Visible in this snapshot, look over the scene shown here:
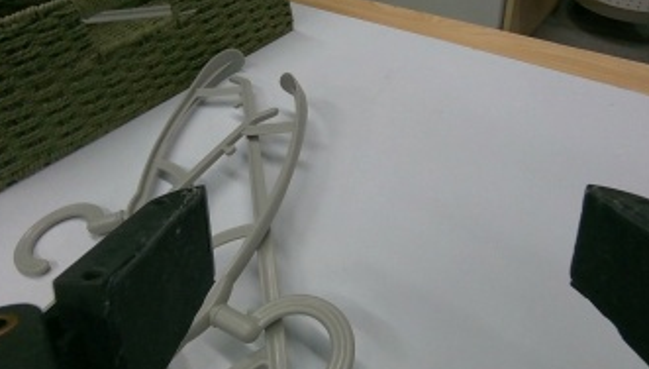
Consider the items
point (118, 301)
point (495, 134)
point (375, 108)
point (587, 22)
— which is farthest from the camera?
point (587, 22)

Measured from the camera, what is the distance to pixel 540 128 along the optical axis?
0.35 m

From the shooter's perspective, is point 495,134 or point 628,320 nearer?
point 628,320

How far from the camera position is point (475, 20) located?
4.943 ft

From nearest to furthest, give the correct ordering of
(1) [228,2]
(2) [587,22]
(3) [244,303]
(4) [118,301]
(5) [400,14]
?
1. (4) [118,301]
2. (3) [244,303]
3. (1) [228,2]
4. (5) [400,14]
5. (2) [587,22]

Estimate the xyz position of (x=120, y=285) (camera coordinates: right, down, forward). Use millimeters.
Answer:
(-30, 15, 66)

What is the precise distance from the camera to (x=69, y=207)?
353mm

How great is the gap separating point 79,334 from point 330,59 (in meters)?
0.45

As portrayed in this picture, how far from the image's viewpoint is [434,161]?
338 mm

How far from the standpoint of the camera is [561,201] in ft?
0.96

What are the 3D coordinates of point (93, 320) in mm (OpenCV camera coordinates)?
(-33, 20, 64)

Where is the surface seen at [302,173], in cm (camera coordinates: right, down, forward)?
(-1.7, -0.9, 35.0)

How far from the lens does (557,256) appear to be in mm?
261

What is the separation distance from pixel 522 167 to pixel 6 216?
0.41 metres

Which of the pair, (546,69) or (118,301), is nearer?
(118,301)

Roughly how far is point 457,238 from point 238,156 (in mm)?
199

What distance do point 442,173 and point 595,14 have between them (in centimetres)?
187.5

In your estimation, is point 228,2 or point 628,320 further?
point 228,2

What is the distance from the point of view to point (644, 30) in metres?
1.57

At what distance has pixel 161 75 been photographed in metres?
0.44

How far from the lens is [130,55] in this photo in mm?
413

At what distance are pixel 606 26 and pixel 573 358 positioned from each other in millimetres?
1885

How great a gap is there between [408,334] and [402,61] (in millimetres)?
308
